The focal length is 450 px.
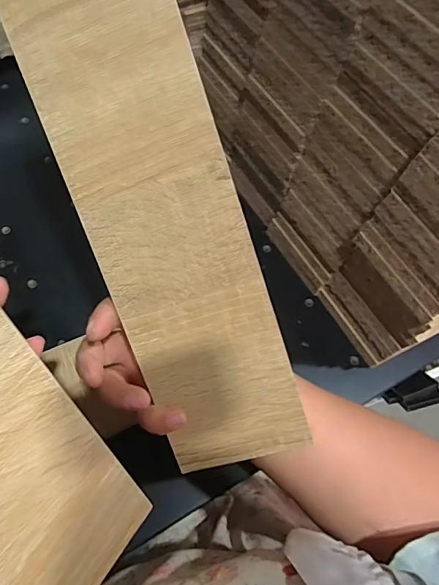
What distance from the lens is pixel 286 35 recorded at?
1.282 feet

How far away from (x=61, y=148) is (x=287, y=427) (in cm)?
22.1

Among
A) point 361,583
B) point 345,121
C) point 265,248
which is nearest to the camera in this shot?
point 361,583

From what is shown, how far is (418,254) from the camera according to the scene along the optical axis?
37.4 cm

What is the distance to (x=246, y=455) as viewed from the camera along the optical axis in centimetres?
30.7

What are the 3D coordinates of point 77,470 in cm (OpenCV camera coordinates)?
(-8.6, 10.6, 25.7)

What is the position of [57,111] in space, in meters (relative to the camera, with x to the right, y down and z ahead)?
(-0.092, -0.102, 0.238)

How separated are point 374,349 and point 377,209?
0.481 feet

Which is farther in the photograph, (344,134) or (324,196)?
(324,196)

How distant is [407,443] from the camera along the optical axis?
328mm

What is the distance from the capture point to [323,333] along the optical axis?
48.6cm

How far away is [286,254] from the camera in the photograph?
0.514m

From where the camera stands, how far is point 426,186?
1.133 ft

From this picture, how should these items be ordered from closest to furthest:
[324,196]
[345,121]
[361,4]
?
1. [361,4]
2. [345,121]
3. [324,196]

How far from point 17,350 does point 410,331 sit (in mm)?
322

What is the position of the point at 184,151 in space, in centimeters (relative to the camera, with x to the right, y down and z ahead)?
(-2.1, -7.8, 24.7)

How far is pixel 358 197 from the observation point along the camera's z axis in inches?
15.93

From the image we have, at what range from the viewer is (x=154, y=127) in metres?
0.243

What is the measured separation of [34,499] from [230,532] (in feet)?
0.669

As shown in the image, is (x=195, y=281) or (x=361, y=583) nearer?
(x=361, y=583)

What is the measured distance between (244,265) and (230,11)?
30.6cm

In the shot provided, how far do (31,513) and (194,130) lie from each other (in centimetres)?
22.8

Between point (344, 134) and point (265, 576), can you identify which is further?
point (344, 134)
